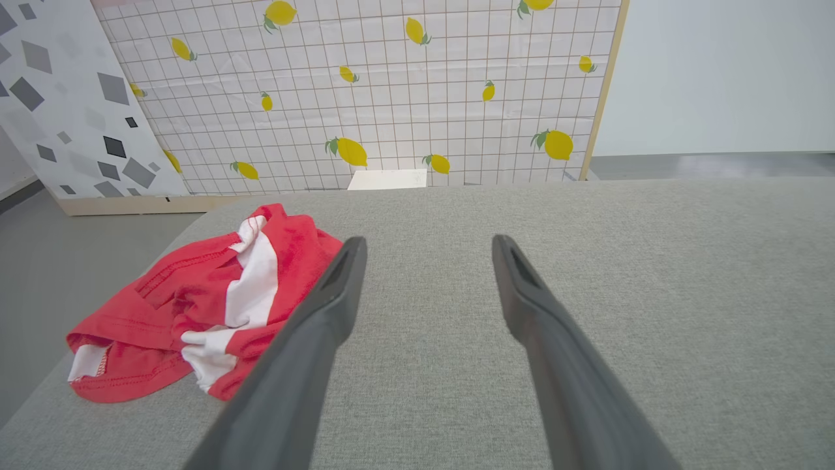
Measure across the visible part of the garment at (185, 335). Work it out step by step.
Real size: about 20.8 cm
Opposite edges: (103, 401), (319, 230)
Apparent size = sqrt((319 - 103)^2 + (401 - 230)^2) = 275 px
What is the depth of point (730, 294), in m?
0.25
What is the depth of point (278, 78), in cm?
82.2
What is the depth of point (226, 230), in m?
0.40
